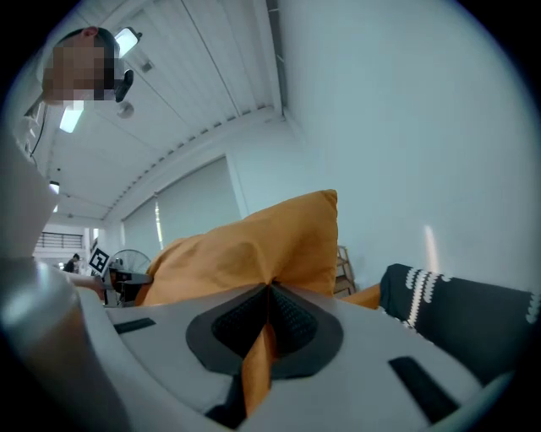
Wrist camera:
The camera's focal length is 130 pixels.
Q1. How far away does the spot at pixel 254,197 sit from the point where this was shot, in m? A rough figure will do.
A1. 1.5 meters

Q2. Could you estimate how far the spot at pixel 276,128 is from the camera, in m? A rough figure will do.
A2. 1.6 meters

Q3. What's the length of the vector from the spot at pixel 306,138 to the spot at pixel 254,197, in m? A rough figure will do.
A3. 1.0 meters

